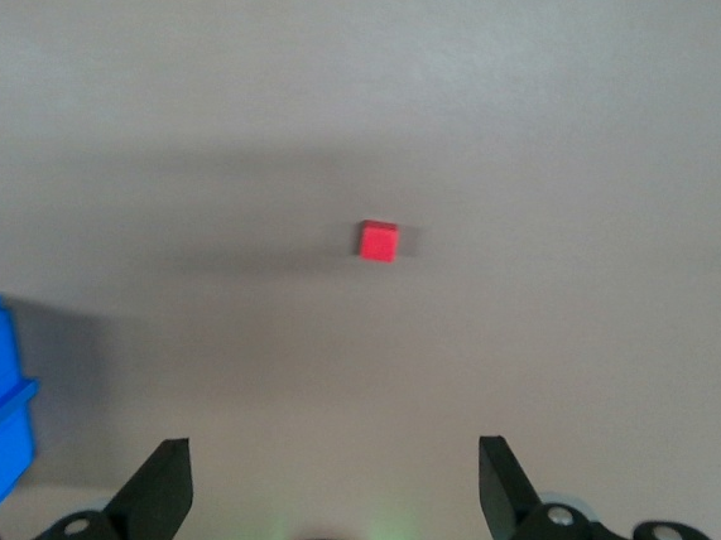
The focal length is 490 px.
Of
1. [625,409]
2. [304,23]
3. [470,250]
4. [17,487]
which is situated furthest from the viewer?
[17,487]

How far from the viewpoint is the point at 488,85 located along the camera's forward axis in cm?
49.3

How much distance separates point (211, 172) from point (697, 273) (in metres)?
0.56

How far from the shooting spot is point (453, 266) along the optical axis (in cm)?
55.8

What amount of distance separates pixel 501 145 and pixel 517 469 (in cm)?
44.3

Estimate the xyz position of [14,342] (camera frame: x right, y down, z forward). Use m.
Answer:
(-0.430, 0.090, 0.610)

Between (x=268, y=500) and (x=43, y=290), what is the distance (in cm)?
39.9

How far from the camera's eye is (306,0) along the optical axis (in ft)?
1.56

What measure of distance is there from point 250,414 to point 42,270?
30.5 cm

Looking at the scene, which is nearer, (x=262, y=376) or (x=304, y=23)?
(x=304, y=23)

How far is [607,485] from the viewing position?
648 millimetres

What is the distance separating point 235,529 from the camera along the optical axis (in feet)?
2.29

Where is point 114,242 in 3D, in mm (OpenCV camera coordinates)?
(-284, -31, 566)

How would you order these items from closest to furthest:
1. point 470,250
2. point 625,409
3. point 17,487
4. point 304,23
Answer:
point 304,23
point 470,250
point 625,409
point 17,487

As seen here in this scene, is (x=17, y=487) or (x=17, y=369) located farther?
(x=17, y=487)

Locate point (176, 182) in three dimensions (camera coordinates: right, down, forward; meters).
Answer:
(-0.203, -0.097, 0.540)

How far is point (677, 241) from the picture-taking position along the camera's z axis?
53.7 centimetres

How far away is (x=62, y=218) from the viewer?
22.00 inches

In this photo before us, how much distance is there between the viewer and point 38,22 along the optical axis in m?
0.49

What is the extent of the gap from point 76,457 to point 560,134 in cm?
73.6

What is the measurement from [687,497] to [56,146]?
90.0 cm

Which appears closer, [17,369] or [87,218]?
[87,218]

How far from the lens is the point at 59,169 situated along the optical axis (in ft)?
1.77
